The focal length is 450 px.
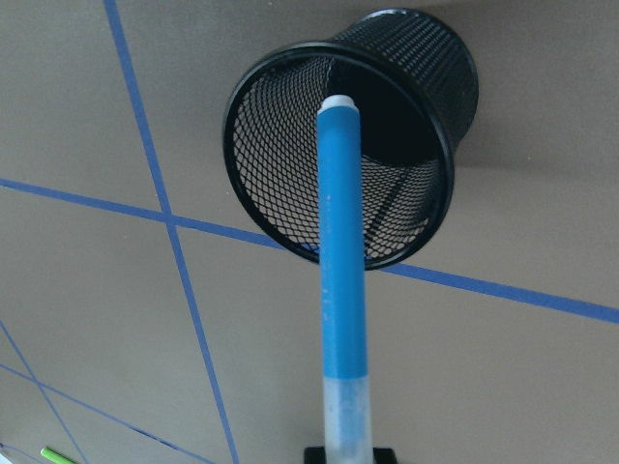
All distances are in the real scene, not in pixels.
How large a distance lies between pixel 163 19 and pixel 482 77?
0.626ft

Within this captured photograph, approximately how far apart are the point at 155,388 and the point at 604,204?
0.524 m

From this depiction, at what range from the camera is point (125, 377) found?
1.898 ft

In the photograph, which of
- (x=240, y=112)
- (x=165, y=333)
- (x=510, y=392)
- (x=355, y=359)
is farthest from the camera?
(x=165, y=333)

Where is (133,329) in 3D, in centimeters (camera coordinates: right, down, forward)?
(-19.7, 11.1, 50.1)

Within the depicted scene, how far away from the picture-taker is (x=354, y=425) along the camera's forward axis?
0.139 meters

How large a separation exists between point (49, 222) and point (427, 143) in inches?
15.50

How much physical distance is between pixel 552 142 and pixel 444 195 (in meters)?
0.103

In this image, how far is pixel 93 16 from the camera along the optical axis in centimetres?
29.5

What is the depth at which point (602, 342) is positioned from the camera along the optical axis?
10.36 inches

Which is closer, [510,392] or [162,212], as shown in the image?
[510,392]

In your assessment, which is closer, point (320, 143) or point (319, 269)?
point (320, 143)

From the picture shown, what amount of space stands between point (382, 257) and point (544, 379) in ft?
0.636

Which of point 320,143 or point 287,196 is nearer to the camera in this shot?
point 320,143

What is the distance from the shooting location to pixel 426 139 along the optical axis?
24.5cm

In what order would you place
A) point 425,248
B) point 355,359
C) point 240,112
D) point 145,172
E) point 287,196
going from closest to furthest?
point 355,359, point 240,112, point 287,196, point 425,248, point 145,172

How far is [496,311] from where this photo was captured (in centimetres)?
28.3

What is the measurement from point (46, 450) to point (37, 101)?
87.3cm

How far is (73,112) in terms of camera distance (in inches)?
13.90

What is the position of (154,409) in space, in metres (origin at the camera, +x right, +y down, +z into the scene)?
(-0.207, 0.239, 0.595)

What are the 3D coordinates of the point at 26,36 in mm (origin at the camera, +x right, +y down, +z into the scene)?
(-210, -144, 330)

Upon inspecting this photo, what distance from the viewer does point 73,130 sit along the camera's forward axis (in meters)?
0.364

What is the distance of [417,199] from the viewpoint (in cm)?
20.5
